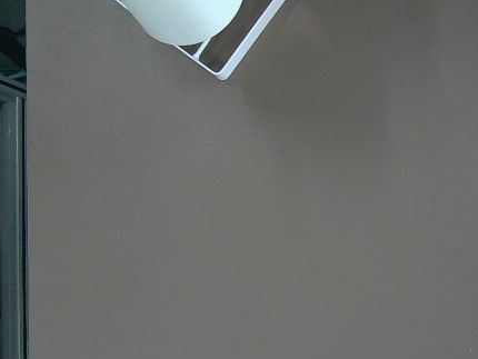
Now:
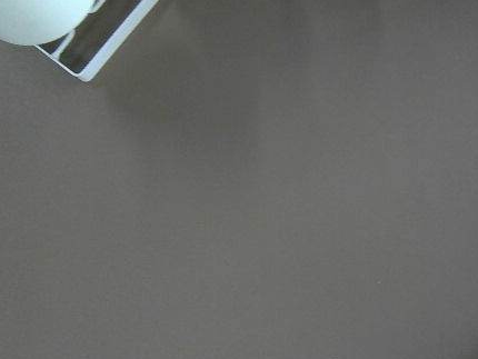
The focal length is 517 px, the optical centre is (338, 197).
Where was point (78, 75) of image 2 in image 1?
[217, 73]
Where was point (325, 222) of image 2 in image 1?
[456, 208]
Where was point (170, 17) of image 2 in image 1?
[299, 13]
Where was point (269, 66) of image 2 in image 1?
[396, 55]
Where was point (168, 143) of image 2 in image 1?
[300, 135]
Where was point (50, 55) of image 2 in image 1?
[191, 55]
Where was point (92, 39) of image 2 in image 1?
[228, 39]
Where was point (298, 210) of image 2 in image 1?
[428, 197]
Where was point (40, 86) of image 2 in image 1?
[182, 85]
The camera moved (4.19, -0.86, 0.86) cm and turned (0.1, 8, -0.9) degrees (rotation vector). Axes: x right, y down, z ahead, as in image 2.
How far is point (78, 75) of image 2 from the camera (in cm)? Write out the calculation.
In image 1: (217, 73)
Lens distortion: small
Corrected for the turn = (217, 73) rotated by (-0.1, -8, 0.9) degrees = (140, 66)
Parallax in x = 140 - 78 = 62 px
Pixels from centre = 140 - 338 = -198 px
Depth = (focal length * move right - pixels from centre * move ahead) / parallax = (517 * 4.19 - (-198) * 0.86) / 62 = (2166.23 - (-170.28)) / 62 = 2336.51 / 62 = 37.7 cm
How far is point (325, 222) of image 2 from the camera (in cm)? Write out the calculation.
In image 1: (456, 208)
Lens distortion: small
Corrected for the turn = (456, 208) rotated by (-0.1, -8, 0.9) degrees = (382, 210)
Parallax in x = 382 - 325 = 57 px
Pixels from centre = 382 - 338 = 44 px
Depth = (focal length * move right - pixels from centre * move ahead) / parallax = (517 * 4.19 - 44 * 0.86) / 57 = (2166.23 - 37.84) / 57 = 2128.39 / 57 = 37.3 cm
